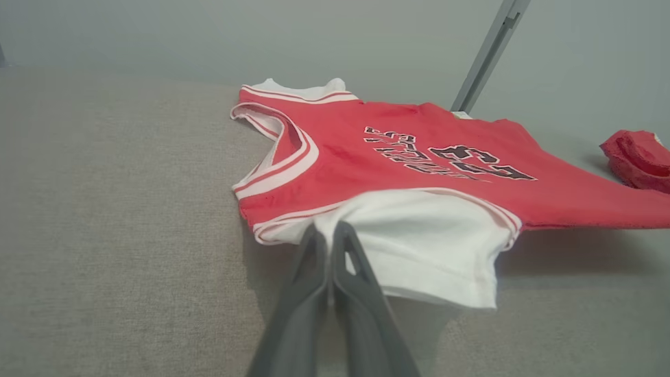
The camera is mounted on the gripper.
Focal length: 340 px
Distance from the spot at pixel (88, 251) to the spot at pixel (250, 146) in centimeters? A rough figure will do. Leave out the unit. 16
Calculate the distance from the spot at pixel (18, 18) to the spot at pixel (106, 186). Measure in centimeters. A rough figure will do. Leave out the unit. 57
Is it the spot at pixel (171, 134) or the spot at pixel (216, 363) that's closer to the camera? spot at pixel (216, 363)
distance the spot at pixel (216, 363) and the spot at pixel (171, 134)
Measure in centimeters. A rough figure will do. Leave out the unit. 21
